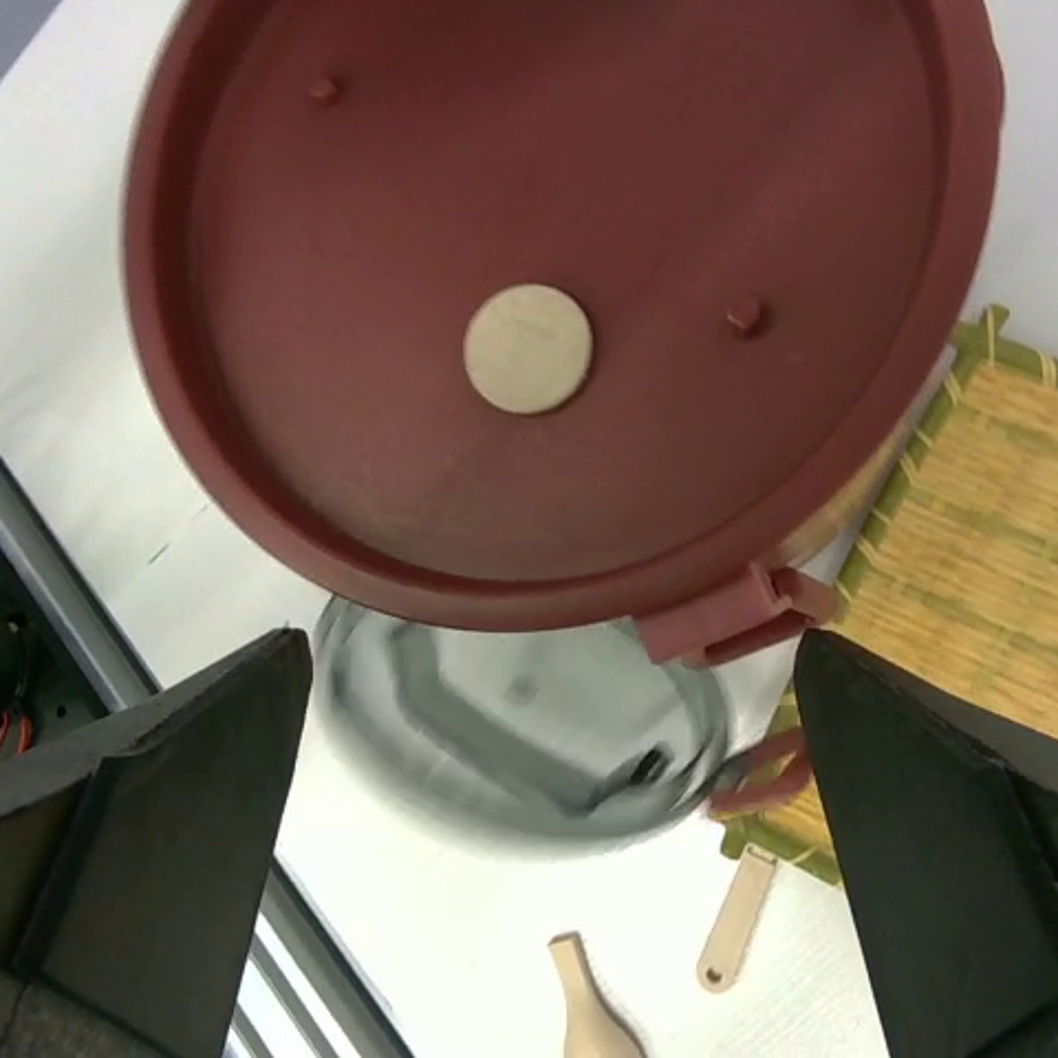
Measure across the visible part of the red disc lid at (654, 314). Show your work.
Physical size ~ 13.5 cm
Edge pixels: (133, 314), (955, 314)
Size in pixels = 955 - 133 = 822 px
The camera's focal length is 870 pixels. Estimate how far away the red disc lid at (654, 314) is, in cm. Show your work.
Distance from the camera = focal length * physical size / size in pixels = 870 * 13.5 / 822 = 14.3 cm
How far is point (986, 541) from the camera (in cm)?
32.0
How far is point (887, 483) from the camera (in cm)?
32.8
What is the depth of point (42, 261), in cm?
47.2
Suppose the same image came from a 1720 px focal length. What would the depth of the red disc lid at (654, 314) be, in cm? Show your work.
Distance from the camera = focal length * physical size / size in pixels = 1720 * 13.5 / 822 = 28.2 cm
